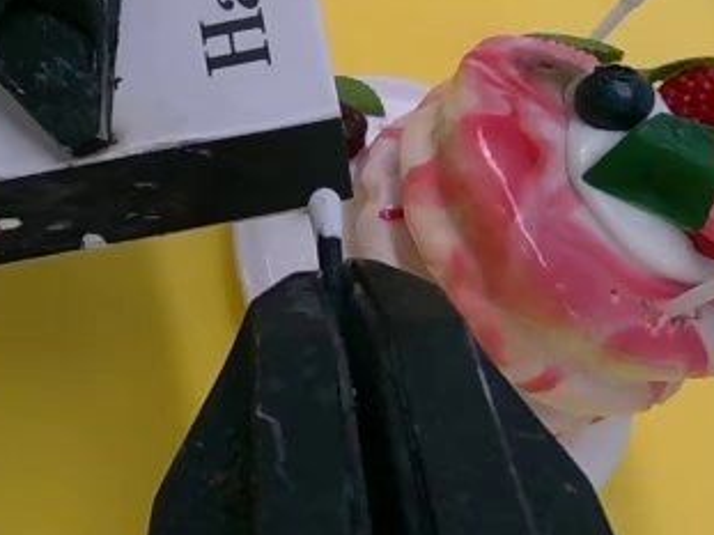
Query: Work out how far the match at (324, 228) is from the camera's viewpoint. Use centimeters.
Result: 11.2 cm
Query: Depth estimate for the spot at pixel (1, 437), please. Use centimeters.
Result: 16.5 cm
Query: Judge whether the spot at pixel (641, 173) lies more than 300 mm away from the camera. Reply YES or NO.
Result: NO
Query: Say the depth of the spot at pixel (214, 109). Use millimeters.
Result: 107 mm
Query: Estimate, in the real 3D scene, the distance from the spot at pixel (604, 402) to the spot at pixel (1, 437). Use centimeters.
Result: 12.0 cm
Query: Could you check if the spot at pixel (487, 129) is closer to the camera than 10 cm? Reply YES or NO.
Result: NO
